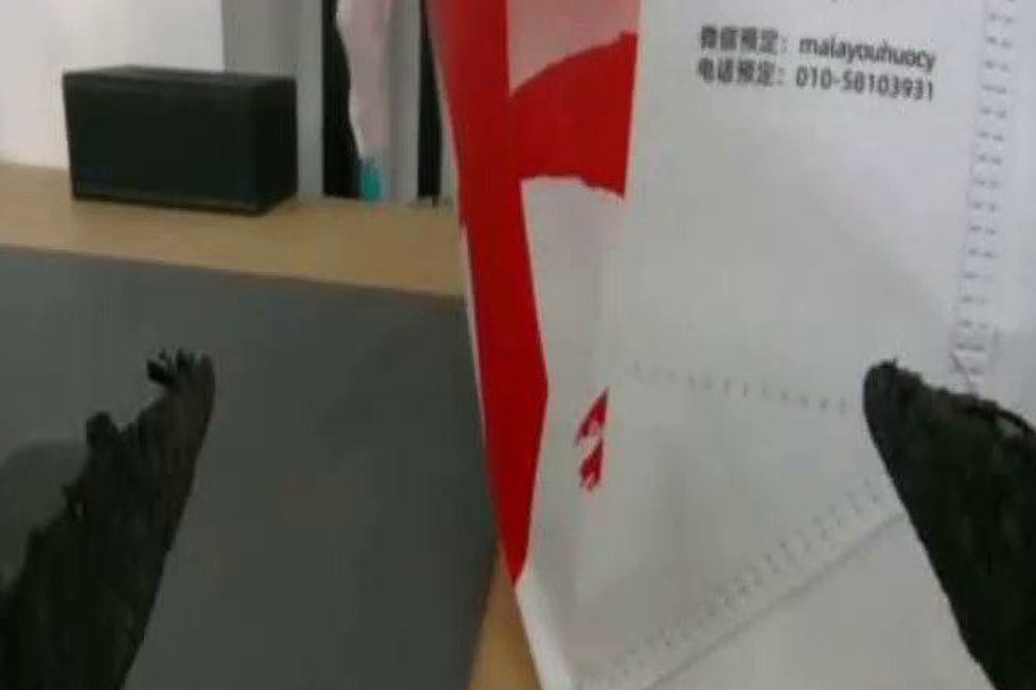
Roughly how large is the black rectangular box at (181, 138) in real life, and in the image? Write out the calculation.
True size ≈ 22.6 cm
Endpoints: (67, 129), (297, 148)
Size in the image = √((297 - 67)² + (148 - 129)²) = 231 px
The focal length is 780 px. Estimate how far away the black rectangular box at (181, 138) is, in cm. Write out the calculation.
Depth = focal length · true size / size in the image = 780 · 22.6 / 231 = 76.3 cm
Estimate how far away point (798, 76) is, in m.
0.20
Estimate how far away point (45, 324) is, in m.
0.53
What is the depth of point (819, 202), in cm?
20.0
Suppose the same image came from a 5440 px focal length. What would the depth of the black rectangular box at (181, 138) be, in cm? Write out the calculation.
Depth = focal length · true size / size in the image = 5440 · 22.6 / 231 = 532.2 cm
